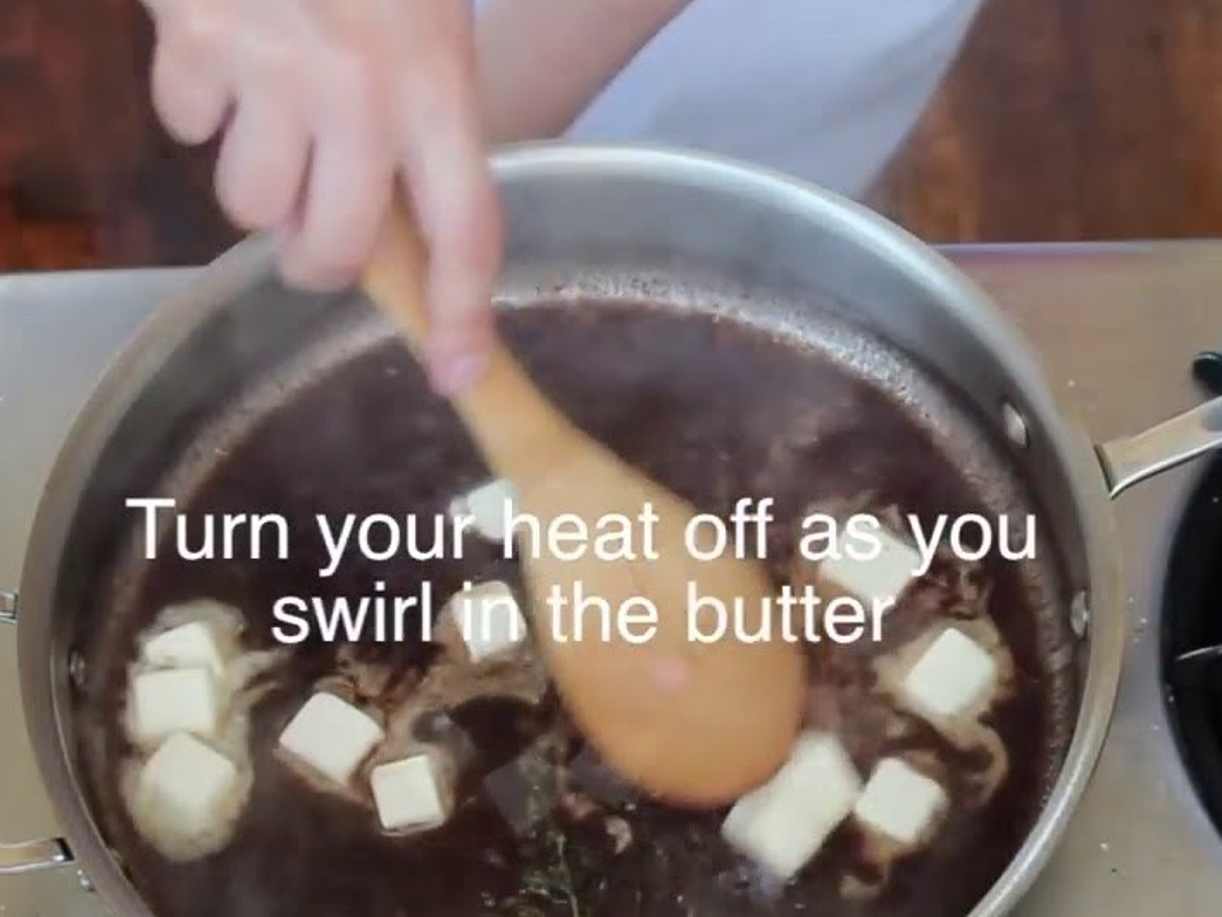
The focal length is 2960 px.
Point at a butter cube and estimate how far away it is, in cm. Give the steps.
Position in the image: (795, 807)
Edge pixels: (752, 859), (843, 748)
Span in pixels = √((843 − 752)² + (859 − 748)²) = 144 px
Physical span ≈ 4.0 cm
Distance = focal length × physical span ÷ span in pixels = 2960 × 4.0 ÷ 144 = 82.2 cm
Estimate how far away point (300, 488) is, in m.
0.876
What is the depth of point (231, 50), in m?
0.765
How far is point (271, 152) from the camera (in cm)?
76.7
